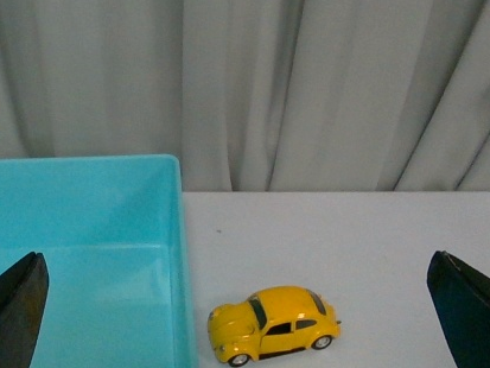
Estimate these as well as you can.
Q: In the picture from the camera on the wrist, what's the up/down difference between the toy and the gripper's direction line? A rough figure will do. Answer in a sentence.
A: Moving 221 mm down aligns it.
Q: Lateral shift needed to align the end effector with the toy? A rough figure will do. Tell me briefly.
A: About 56 mm to the right, I think.
Q: what's the forward distance to the toy from the fingertips along the approach axis
A rough figure will do. Tell me briefly.
A: 170 mm ahead.
